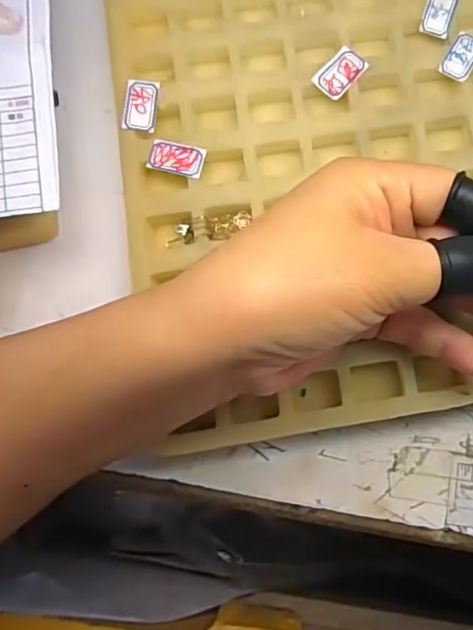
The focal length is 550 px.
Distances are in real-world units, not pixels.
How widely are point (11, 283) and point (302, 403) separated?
0.142m

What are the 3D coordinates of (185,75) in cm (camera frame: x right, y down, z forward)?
(-2.1, -11.1, 25.8)

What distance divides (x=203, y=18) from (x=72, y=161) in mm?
94

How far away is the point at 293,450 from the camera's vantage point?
23.9 cm

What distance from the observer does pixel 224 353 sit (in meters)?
0.171

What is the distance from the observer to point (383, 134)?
239mm

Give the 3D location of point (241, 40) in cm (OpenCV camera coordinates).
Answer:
(0.4, -12.9, 25.6)

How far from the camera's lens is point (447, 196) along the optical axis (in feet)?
0.580

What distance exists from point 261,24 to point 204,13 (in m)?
0.028

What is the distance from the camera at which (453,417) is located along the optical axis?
22.9 cm

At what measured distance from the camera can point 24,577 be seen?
0.331 metres

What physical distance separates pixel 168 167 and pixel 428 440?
164mm

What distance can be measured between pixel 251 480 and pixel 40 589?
0.502ft

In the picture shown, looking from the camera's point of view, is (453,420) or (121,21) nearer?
(453,420)

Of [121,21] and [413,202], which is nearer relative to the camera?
[413,202]

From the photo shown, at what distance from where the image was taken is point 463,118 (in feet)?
0.759

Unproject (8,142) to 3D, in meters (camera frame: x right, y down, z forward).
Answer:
(-0.087, -0.069, 0.235)

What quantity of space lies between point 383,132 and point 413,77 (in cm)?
3.1

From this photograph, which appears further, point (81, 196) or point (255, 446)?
point (81, 196)

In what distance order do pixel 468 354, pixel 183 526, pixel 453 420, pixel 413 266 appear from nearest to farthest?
pixel 413 266 < pixel 468 354 < pixel 453 420 < pixel 183 526

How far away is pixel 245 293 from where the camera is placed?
0.164m

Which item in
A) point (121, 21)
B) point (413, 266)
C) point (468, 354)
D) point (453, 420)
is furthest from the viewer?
point (121, 21)

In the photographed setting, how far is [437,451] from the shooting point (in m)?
0.228
